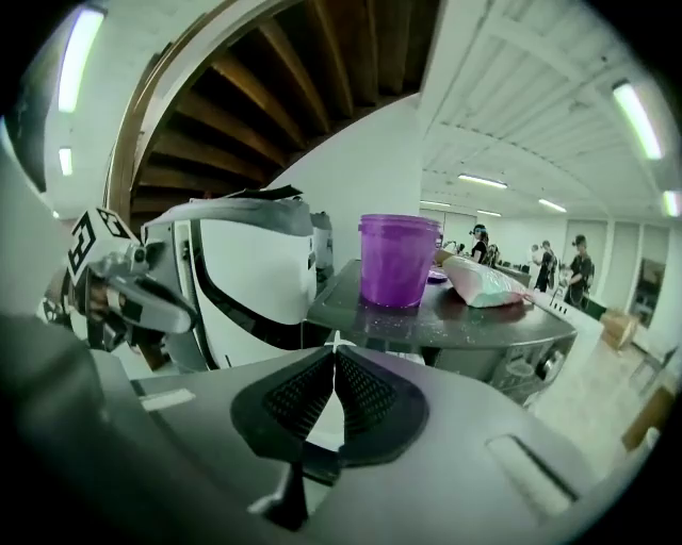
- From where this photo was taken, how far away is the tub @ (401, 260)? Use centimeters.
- 26.6 centimeters
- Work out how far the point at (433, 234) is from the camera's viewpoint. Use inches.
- 10.0 inches
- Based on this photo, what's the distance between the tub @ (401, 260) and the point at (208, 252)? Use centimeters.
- 47.5 centimeters
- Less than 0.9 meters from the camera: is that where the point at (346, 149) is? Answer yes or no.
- No
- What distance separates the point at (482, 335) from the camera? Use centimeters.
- 18.9 centimeters
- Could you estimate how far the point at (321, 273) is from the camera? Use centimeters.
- 118.2 centimeters
